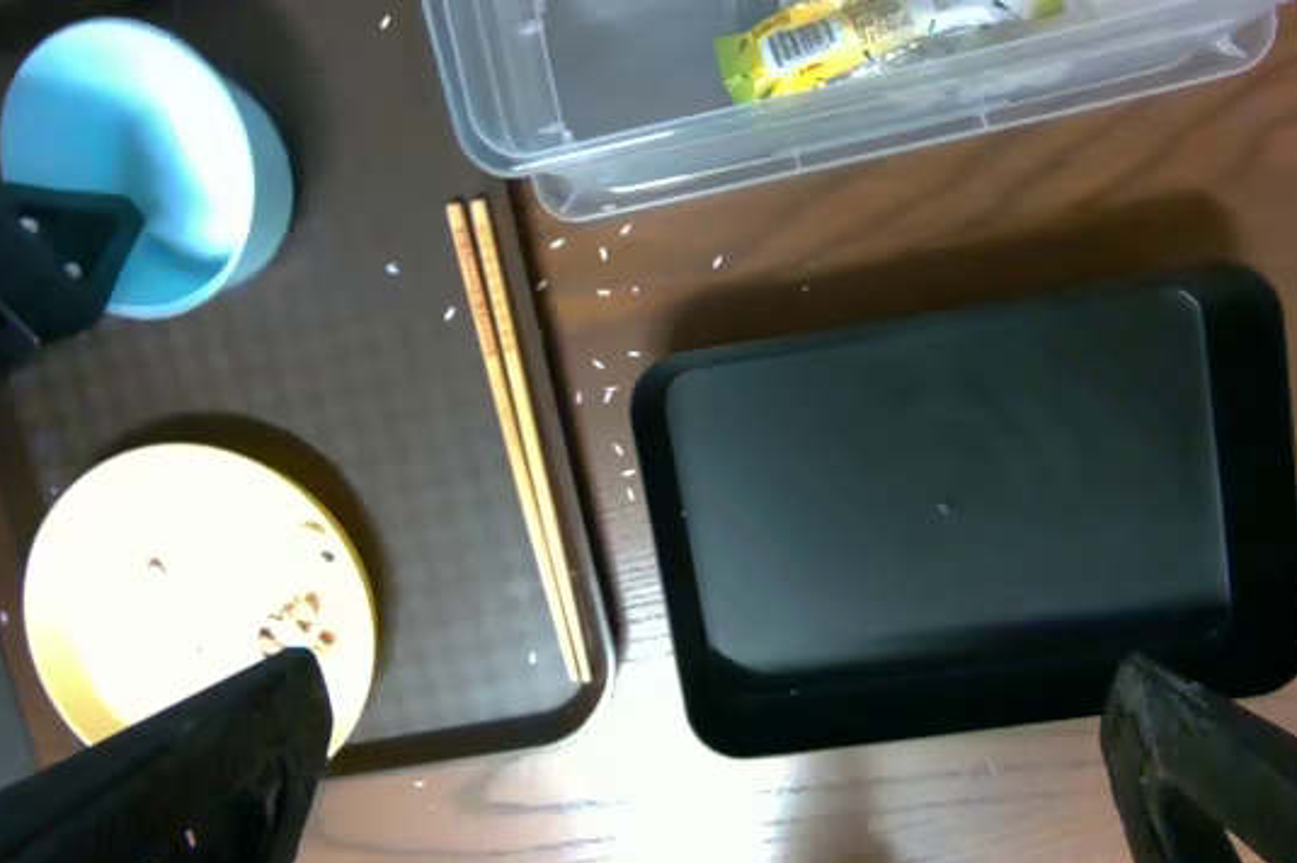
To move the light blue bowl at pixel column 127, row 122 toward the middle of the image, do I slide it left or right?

right

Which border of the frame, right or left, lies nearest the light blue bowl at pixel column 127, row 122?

left

